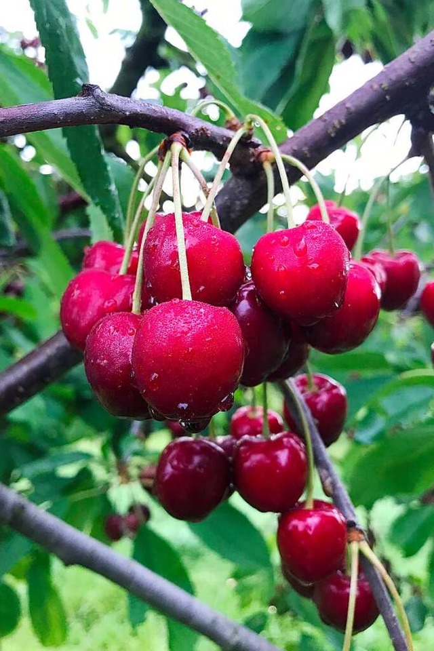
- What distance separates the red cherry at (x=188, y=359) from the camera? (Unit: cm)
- About 18.0 cm.
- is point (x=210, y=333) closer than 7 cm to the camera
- No.
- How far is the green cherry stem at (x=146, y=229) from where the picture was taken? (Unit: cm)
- 20.8 cm.
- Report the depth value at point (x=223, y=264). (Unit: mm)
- About 193 mm from the camera.
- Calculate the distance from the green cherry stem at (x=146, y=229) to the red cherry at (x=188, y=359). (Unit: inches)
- Just about 1.6 in.
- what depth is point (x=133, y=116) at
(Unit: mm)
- The depth is 198 mm.
